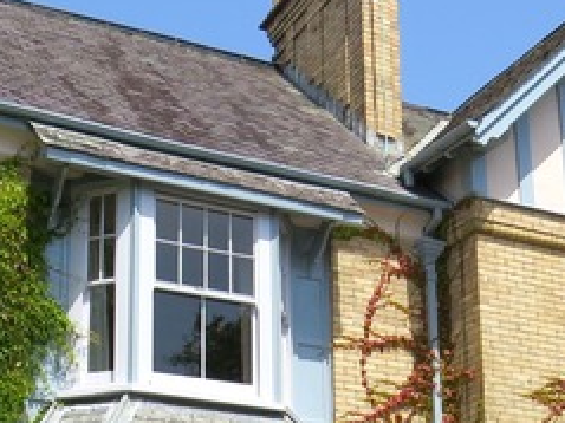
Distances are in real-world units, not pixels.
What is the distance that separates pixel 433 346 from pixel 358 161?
2.32 meters

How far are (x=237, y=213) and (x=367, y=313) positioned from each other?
70.0 inches

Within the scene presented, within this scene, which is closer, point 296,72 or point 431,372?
point 431,372

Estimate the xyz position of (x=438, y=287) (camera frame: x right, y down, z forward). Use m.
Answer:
(1.68, 0.81, 16.51)

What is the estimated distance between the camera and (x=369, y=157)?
17475 millimetres

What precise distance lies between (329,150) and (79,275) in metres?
3.69

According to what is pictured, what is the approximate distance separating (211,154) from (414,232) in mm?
2620

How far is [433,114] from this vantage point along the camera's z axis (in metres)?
20.6

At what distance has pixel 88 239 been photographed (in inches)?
585

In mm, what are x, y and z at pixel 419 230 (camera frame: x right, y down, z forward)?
(1485, 204, 16638)

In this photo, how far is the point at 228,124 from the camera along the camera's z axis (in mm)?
16873

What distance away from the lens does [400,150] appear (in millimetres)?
17898

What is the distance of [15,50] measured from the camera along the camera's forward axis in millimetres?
16879

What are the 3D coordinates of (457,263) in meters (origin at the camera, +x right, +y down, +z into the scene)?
(1.87, 0.56, 16.39)

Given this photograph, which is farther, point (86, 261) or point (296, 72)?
point (296, 72)

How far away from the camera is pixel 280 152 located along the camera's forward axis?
16358 mm

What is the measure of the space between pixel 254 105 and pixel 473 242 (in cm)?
345

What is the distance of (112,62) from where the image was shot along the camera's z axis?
17862mm

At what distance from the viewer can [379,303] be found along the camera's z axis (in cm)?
1602

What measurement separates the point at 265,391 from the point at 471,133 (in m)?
3.53
